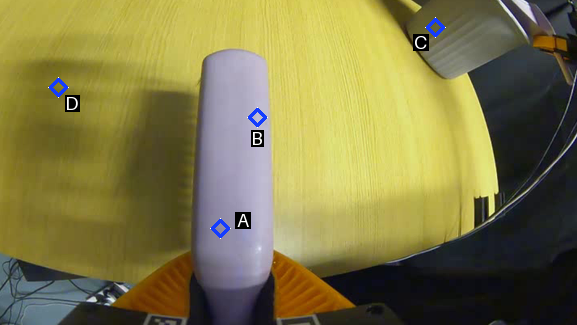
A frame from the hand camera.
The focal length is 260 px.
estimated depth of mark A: 10.3 cm
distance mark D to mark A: 20.6 cm
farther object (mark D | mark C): Mark C
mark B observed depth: 12.2 cm
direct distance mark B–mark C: 47.9 cm
